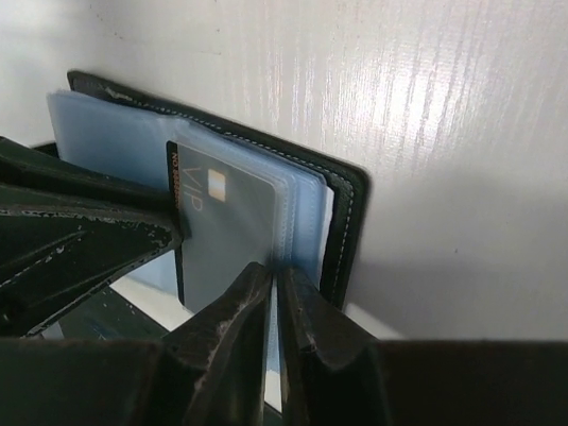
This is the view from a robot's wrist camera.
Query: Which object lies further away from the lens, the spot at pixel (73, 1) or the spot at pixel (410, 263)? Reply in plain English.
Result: Ranking the spot at pixel (73, 1) and the spot at pixel (410, 263) by depth, the farther comes out as the spot at pixel (73, 1).
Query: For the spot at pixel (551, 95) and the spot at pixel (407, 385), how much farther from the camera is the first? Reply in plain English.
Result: The extra depth of the spot at pixel (551, 95) over the spot at pixel (407, 385) is 57 mm.
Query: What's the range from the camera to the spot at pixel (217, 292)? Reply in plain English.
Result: The camera is separated from the spot at pixel (217, 292) by 185 mm.
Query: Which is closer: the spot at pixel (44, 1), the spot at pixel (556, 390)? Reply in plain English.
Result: Of the spot at pixel (556, 390) and the spot at pixel (44, 1), the one nearer the lens is the spot at pixel (556, 390).
